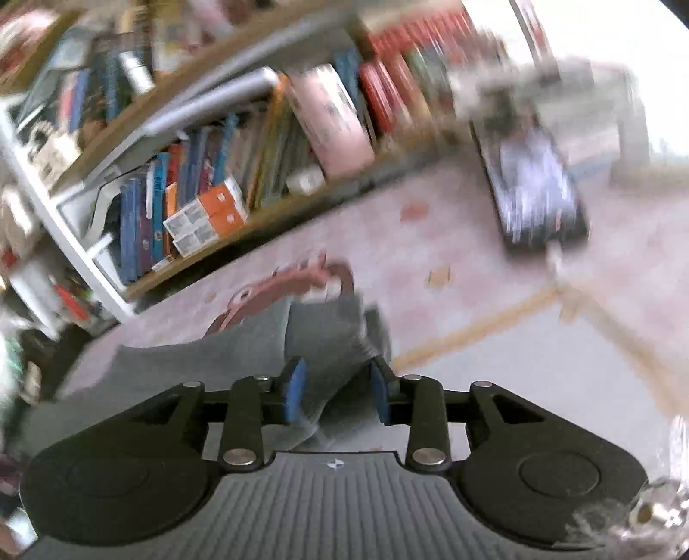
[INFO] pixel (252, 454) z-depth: 5.7 cm
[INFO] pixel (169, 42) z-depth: 38.1 cm
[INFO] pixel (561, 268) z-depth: 17.4 cm
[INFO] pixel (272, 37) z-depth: 43.1 cm
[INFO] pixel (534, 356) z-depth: 14.6 cm
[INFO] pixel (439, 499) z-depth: 4.3 cm
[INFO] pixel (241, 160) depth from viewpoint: 51.6 cm
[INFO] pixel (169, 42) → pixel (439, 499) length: 64.3 cm
